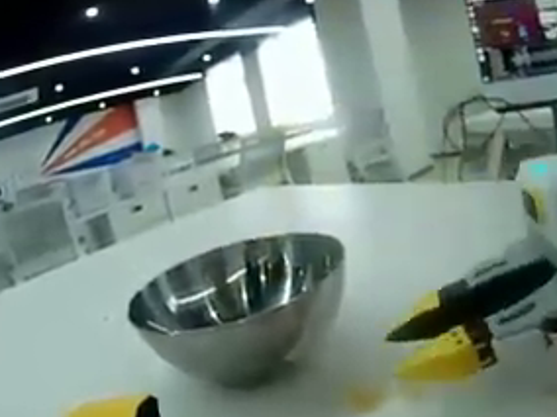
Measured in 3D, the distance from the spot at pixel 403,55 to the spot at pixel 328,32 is 0.92 meters.
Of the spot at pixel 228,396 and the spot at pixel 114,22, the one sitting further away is the spot at pixel 114,22.
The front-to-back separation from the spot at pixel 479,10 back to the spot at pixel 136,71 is 5.30 meters.
